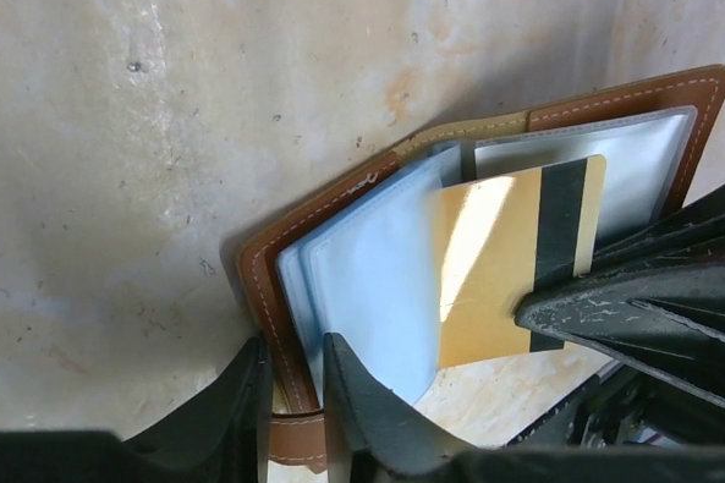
Q: Rotate the picture 90 degrees anticlockwise: which edge, top or bottom, is the gold credit card @ (x=492, y=265) now closer to?
A: Top
Q: If a tool sits on the right side of the gold credit card @ (x=492, y=265) in the camera's view and pushes it sideways, will the gold credit card @ (x=492, y=265) move away from the gripper?
A: No
Q: In a top-to-bottom list of what's in the photo, would the strap @ (x=295, y=440) be placed ahead of the brown leather wallet @ (x=279, y=241)?
A: No
